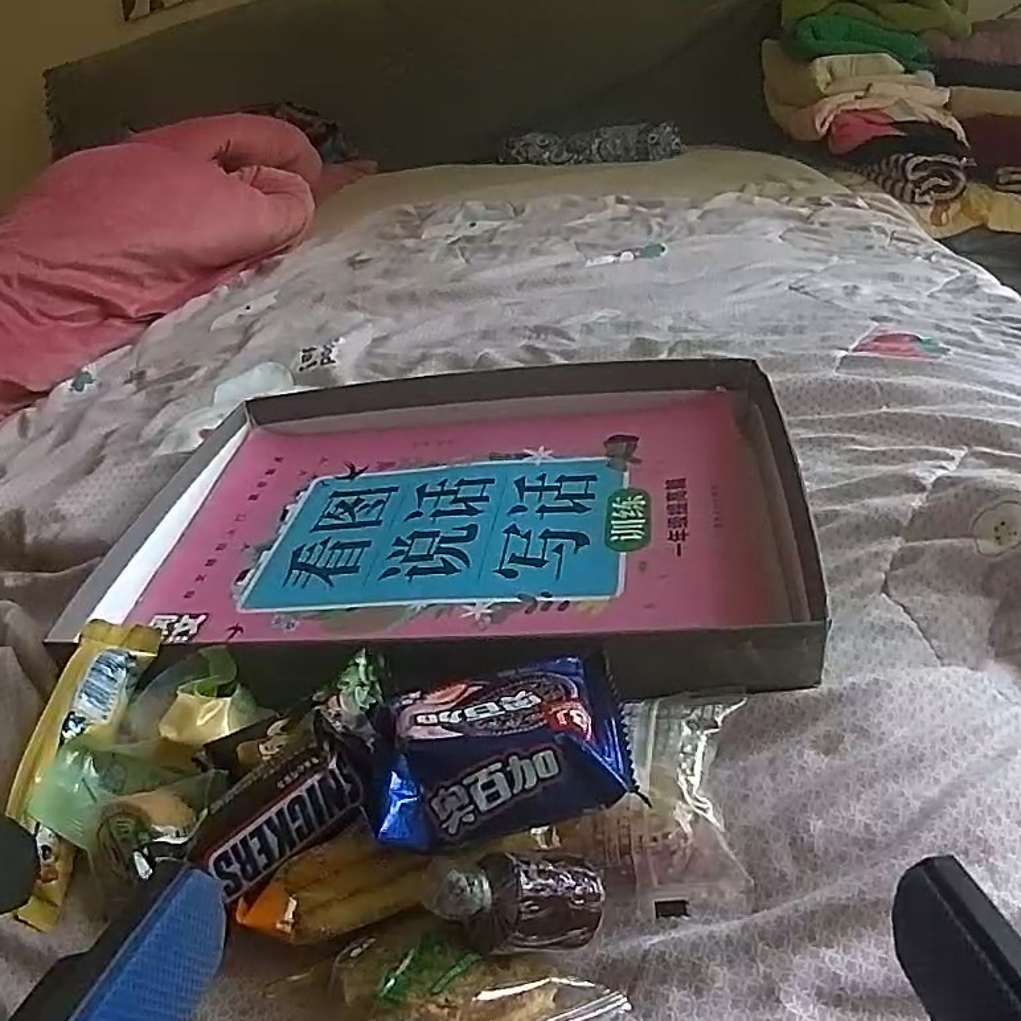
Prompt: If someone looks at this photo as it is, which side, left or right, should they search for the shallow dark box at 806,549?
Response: Right

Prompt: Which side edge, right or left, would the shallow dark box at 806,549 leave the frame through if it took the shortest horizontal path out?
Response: Right

